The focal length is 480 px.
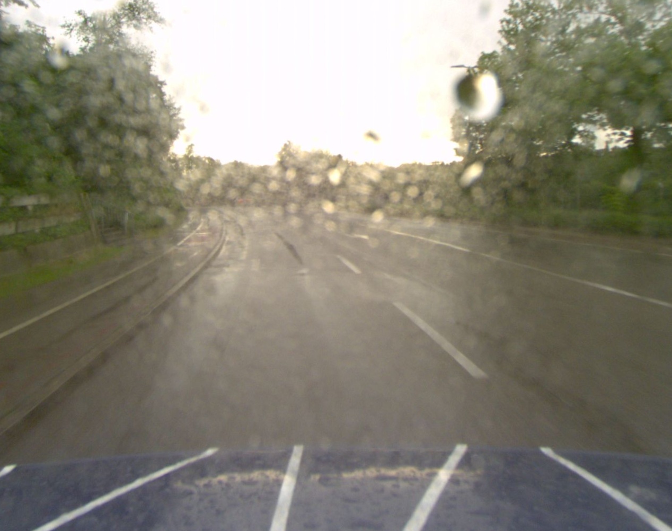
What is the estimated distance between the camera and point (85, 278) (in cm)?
1015

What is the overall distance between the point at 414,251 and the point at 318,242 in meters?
3.97

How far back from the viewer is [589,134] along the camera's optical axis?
2200cm

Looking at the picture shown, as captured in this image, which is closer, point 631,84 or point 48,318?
point 48,318

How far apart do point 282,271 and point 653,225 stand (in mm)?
9770

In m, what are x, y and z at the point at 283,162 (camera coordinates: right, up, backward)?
(-7.77, 14.58, -66.32)

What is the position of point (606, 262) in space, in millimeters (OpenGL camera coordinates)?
(5399, 136, -10313)

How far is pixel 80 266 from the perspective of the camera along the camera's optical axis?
11.3 metres

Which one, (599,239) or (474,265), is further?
(599,239)

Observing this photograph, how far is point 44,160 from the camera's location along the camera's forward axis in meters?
13.0

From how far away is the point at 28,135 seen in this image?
12.6 meters

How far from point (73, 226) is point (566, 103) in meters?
14.9

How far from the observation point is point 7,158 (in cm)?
1045

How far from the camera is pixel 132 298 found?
7.99 metres

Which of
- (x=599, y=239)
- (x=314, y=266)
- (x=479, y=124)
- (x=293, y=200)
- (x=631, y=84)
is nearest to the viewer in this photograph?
(x=314, y=266)

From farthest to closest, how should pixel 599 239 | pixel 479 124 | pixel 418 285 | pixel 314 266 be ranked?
pixel 479 124 > pixel 599 239 > pixel 314 266 > pixel 418 285

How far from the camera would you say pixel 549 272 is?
30.7 ft

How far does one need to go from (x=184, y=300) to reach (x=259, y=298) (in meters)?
1.31

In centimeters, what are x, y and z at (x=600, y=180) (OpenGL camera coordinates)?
(3683, 1234, -7028)

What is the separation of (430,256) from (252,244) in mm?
8281

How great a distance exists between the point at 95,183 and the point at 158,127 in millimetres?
5444

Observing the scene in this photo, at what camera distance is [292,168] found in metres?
66.2

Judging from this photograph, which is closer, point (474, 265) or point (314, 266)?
point (474, 265)
